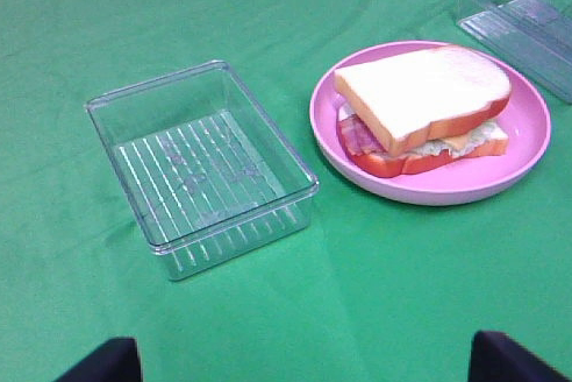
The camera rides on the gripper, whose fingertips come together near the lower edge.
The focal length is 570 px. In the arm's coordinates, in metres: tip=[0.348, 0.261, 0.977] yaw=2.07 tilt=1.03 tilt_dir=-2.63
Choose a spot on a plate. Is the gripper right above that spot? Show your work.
Plate: at (469, 179)
Going straight down, the gripper lands: below the image
Error right in the image: about 0.144 m
Error up in the image: about 0.285 m
Image right, in the arm's axes = (cos(yaw), sin(yaw)) = (cos(2.07), sin(2.07)) = (-0.479, 0.878)
Image up, in the arm's axes = (-sin(yaw), cos(yaw)) = (-0.878, -0.479)
Move = error right * image right + error up * image up = 0.144 * (-0.479, 0.878) + 0.285 * (-0.878, -0.479) = (-0.319, -0.010) m
New position = tip + move = (0.348, 0.261) + (-0.319, -0.010) = (0.029, 0.251) m
Distance to move = sqrt((-0.319)^2 + (-0.010)^2) = 0.319 m
Lined up (within 0.02 m)? 0.319 >= 0.02, so no
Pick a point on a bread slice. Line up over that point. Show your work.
Bread slice: at (419, 97)
Going straight down, the gripper lands: below the image
Error right in the image: about 0.101 m
Error up in the image: about 0.337 m
Image right, in the arm's axes = (cos(yaw), sin(yaw)) = (cos(2.07), sin(2.07)) = (-0.479, 0.878)
Image up, in the arm's axes = (-sin(yaw), cos(yaw)) = (-0.878, -0.479)
Move = error right * image right + error up * image up = 0.101 * (-0.479, 0.878) + 0.337 * (-0.878, -0.479) = (-0.344, -0.073) m
New position = tip + move = (0.348, 0.261) + (-0.344, -0.073) = (0.004, 0.188) m
Distance to move = sqrt((-0.344)^2 + (-0.073)^2) = 0.352 m
Lined up before the move (within 0.02 m)? 0.352 >= 0.02, so no
